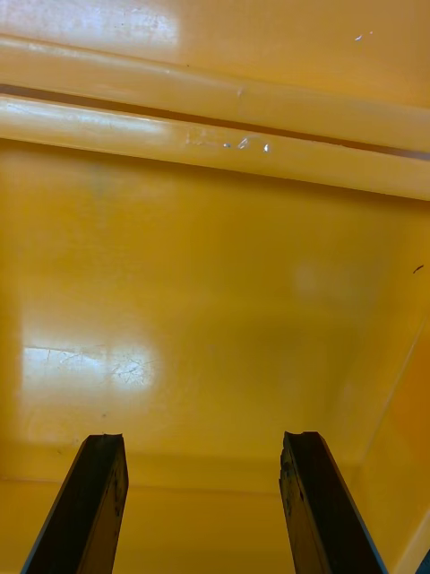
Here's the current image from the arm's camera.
Depth check: is the spot at (33, 308) in front of the spot at (407, 192) from the camera's point of view?
(A) Yes
(B) No
Answer: B
Out of the spot at (162, 303) and the spot at (279, 108), which is closer in?
(A) the spot at (162, 303)
(B) the spot at (279, 108)
Answer: B
Tell me how far into the scene the spot at (18, 534) sits, measured from the camera.
(A) 23 inches
(B) 11 inches
(C) 49 inches
(D) 104 inches
Answer: B
How far does the spot at (366, 317) lie from the point of view of this shot?
(A) 5 inches
(B) 9 inches
Answer: B
distance the spot at (279, 108) and the spot at (366, 317)
(A) 6 inches
(B) 9 inches
Answer: A
I want to know how far the spot at (33, 308) is from the spot at (18, 534).
(A) 7 inches
(B) 26 inches
(C) 11 inches
(D) 17 inches
Answer: A
